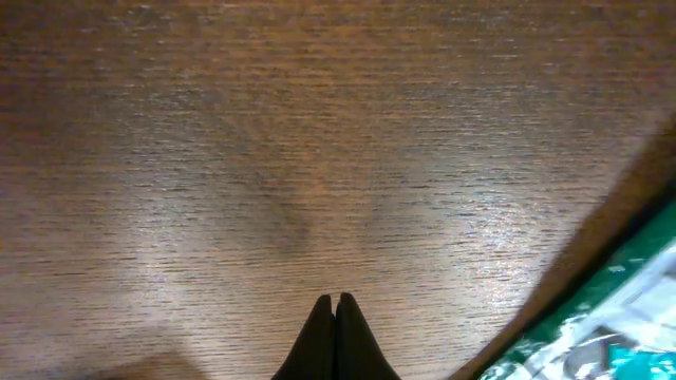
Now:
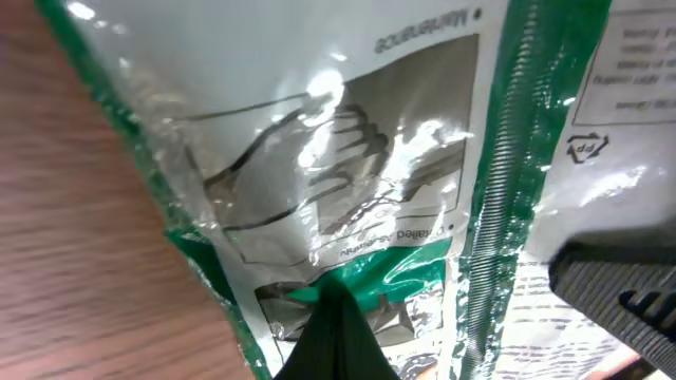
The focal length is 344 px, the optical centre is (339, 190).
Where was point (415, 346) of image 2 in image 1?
out of view
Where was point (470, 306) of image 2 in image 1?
out of view
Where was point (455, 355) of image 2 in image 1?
out of view
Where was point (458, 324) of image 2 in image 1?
out of view
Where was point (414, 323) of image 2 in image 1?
out of view
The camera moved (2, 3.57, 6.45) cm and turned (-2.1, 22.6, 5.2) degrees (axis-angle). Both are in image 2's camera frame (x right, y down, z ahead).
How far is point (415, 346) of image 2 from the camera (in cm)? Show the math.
Same point in image 1: out of view, so can't triangulate
Estimated depth ≈ 11.9 cm
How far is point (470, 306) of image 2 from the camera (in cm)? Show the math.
Same point in image 1: out of view, so can't triangulate
Estimated depth ≈ 11.7 cm
